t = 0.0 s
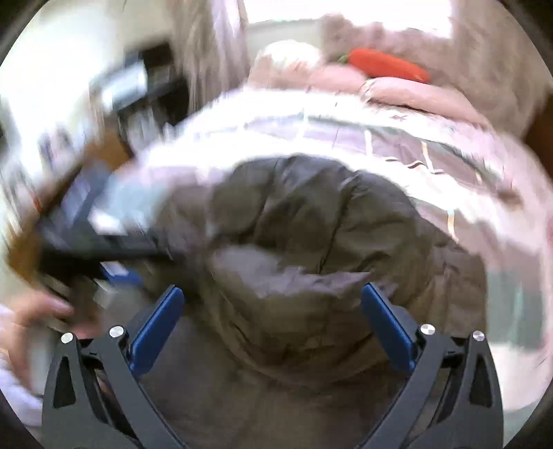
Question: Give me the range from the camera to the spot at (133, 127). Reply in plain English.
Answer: The camera sees the spot at (133, 127) at a depth of 104.2 cm.

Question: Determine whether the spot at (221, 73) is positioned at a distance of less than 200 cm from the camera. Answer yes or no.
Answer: yes

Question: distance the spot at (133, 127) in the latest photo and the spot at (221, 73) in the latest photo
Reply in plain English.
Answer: The segment joining the spot at (133, 127) in the latest photo and the spot at (221, 73) in the latest photo has a length of 66.6 cm.

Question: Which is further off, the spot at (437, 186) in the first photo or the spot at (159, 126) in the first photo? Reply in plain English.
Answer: Comparing how far the spot at (437, 186) in the first photo and the spot at (159, 126) in the first photo are from the camera, the farther is the spot at (159, 126) in the first photo.

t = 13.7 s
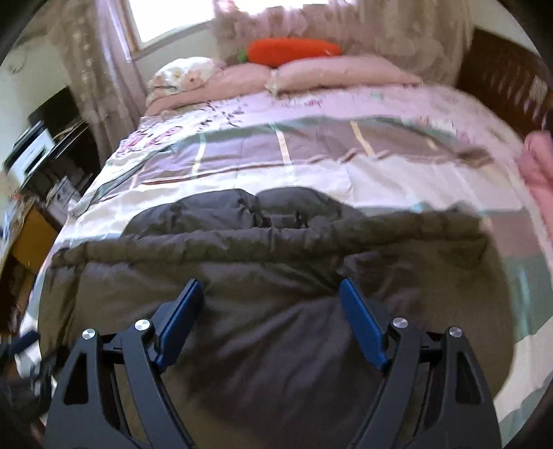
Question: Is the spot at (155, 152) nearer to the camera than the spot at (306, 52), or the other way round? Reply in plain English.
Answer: When the spot at (306, 52) and the spot at (155, 152) are compared by distance to the camera, the closer is the spot at (155, 152).

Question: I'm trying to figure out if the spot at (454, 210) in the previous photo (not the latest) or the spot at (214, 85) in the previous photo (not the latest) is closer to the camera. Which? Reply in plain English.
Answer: Between the spot at (454, 210) in the previous photo (not the latest) and the spot at (214, 85) in the previous photo (not the latest), the one more in the foreground is the spot at (454, 210) in the previous photo (not the latest).

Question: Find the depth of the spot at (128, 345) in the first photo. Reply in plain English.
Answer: The image puts the spot at (128, 345) in the first photo at a depth of 6.0 cm.

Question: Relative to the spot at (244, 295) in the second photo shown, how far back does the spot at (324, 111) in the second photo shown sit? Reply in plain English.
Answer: Depth-wise, the spot at (324, 111) in the second photo shown exceeds the spot at (244, 295) in the second photo shown by 39.3 cm.

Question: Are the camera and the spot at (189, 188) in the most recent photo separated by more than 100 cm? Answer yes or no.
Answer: no

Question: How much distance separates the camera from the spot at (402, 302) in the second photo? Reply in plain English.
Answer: From where the picture was taken, the spot at (402, 302) in the second photo is about 10.5 cm away.

